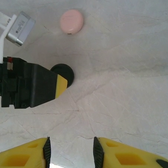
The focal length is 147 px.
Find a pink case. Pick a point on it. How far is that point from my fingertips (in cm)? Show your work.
Where the fingertips would meet: pixel (71, 145), depth ≈ 9.3 cm
Pink case: pixel (71, 20), depth ≈ 28.5 cm
Forward = object depth - fingertip depth = 28.5 - 9.3 = 19.2 cm
Right of the fingertips ≈ 0.2 cm
Down from the fingertips ≈ -17.0 cm
Total distance = sqrt(forward^2 + right^2 + down^2) = sqrt(19.2^2 + 0.2^2 + (-17.0)^2) = 25.6 cm
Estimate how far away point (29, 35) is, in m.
0.341
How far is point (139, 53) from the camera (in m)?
0.251
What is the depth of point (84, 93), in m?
0.276
